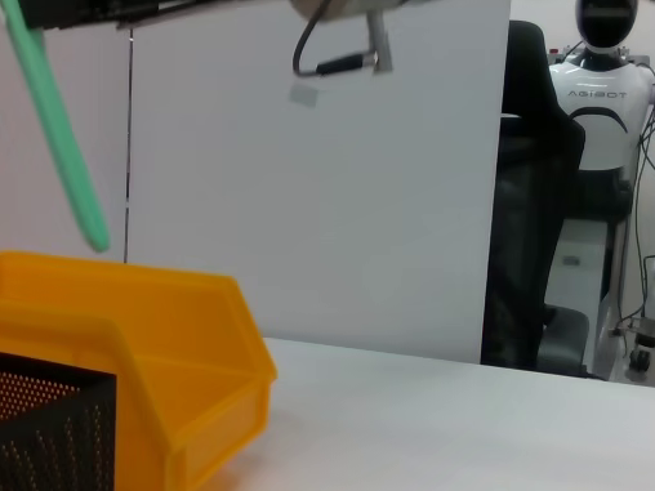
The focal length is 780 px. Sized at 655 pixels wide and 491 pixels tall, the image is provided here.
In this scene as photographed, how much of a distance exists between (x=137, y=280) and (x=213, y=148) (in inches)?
13.57

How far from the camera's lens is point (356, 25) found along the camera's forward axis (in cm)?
79.5

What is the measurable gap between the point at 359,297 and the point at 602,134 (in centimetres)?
159.0

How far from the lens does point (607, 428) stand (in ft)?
2.061

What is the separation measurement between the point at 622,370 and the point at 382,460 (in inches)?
83.49

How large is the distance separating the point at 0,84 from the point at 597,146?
186.6 centimetres

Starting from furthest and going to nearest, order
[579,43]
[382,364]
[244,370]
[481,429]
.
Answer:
[579,43]
[382,364]
[481,429]
[244,370]

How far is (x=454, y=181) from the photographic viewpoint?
795 mm

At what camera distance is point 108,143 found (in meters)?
0.829

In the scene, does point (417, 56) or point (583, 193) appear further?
point (583, 193)

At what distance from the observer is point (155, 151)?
85.8 cm

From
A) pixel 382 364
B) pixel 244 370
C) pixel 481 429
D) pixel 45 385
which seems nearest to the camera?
pixel 45 385

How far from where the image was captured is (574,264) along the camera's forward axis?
2.426 m

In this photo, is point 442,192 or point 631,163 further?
point 631,163

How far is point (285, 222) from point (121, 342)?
464 mm

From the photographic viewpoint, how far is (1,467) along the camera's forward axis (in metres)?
0.274

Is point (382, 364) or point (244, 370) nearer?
point (244, 370)

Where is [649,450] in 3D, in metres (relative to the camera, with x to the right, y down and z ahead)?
(0.235, 0.150, 0.586)

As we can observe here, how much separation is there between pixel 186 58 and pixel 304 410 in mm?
415

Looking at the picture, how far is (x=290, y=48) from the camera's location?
812 mm

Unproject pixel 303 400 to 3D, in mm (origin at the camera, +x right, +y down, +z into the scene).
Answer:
(-20, 128, 648)

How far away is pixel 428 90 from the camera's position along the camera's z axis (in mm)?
789

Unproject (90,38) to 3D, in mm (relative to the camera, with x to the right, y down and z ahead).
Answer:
(-235, -207, 779)
